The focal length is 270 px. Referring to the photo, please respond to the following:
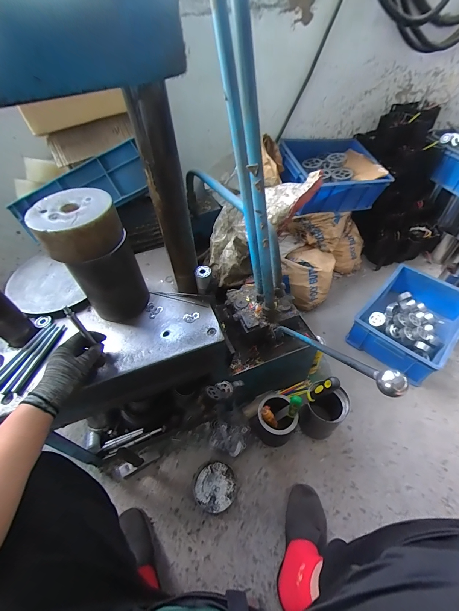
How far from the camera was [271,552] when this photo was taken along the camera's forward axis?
695mm

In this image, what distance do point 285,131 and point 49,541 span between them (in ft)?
4.34

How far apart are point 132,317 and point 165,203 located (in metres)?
0.28

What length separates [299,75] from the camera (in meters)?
0.96

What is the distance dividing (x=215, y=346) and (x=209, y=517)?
0.51 m

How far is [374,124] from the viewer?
1215mm

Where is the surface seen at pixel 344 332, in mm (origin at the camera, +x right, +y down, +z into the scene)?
(460, 107, 1094)

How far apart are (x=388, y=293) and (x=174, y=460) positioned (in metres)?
1.06

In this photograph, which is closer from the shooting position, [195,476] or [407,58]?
[195,476]

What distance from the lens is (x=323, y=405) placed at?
849 mm

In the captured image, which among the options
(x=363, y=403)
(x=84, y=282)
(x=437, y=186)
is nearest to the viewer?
(x=84, y=282)

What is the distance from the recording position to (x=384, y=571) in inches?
13.99

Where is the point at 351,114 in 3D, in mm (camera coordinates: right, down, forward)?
(511, -803, 1150)

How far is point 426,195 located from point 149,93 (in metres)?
1.39

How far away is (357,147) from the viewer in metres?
1.19

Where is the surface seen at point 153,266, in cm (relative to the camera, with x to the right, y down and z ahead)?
(-21.2, -10.9, 76.8)

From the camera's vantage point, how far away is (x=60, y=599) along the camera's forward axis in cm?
36.8

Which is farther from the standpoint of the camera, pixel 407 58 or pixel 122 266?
pixel 407 58

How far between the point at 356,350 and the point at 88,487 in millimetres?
923

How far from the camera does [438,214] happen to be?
1.28 m

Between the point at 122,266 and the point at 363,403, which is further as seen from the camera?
the point at 363,403

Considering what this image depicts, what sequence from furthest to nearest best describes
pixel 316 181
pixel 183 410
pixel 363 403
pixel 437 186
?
pixel 437 186 → pixel 363 403 → pixel 183 410 → pixel 316 181

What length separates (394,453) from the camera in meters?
0.83
